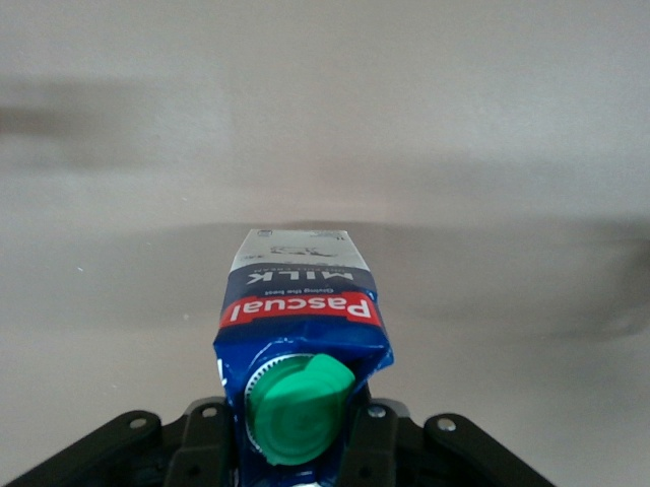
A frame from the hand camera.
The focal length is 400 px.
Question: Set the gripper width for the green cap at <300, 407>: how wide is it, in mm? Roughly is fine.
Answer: 35

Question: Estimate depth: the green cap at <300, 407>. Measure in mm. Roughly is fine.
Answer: 118

